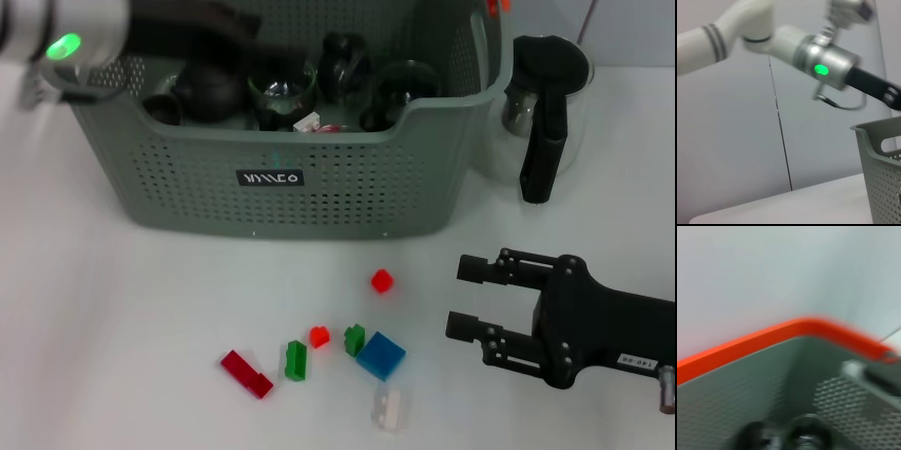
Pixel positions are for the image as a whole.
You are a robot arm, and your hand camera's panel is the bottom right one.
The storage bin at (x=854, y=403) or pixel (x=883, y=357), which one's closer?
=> pixel (x=883, y=357)
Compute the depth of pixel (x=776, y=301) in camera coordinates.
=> 0.363m
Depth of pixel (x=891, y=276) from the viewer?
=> 0.572m
